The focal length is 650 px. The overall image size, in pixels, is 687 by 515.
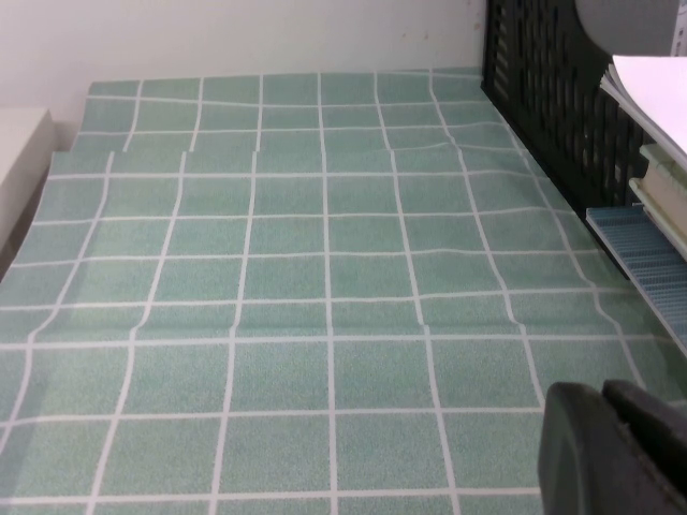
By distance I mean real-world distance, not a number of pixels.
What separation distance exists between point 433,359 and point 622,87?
0.483 ft

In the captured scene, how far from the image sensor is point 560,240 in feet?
1.285

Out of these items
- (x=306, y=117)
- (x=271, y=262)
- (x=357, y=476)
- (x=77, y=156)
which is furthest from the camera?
(x=306, y=117)

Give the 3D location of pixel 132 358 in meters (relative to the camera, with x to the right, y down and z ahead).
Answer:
(-0.105, 0.046, 0.321)

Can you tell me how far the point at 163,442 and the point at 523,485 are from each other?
15.3cm

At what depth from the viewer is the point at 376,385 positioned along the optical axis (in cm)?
30.8

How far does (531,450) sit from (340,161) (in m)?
0.248

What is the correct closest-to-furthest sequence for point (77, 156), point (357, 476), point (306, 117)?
point (357, 476)
point (77, 156)
point (306, 117)

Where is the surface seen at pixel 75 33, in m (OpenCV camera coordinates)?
(-0.214, -0.183, 0.520)

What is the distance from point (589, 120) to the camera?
1.270ft

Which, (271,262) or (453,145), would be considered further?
(453,145)

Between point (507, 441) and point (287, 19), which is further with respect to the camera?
point (287, 19)

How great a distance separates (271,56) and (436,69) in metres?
0.143

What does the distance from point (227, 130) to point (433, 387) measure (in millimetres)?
283

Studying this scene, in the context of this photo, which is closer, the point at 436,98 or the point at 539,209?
the point at 539,209

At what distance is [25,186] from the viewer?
0.437 meters

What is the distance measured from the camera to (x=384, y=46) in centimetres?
55.5

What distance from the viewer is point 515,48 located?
0.478m

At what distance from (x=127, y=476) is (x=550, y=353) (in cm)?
20.2

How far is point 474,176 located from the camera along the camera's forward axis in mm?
445

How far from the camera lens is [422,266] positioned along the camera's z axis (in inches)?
14.74

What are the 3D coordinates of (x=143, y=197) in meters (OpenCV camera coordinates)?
(-0.131, -0.043, 0.423)

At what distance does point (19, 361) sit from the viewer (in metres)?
0.320
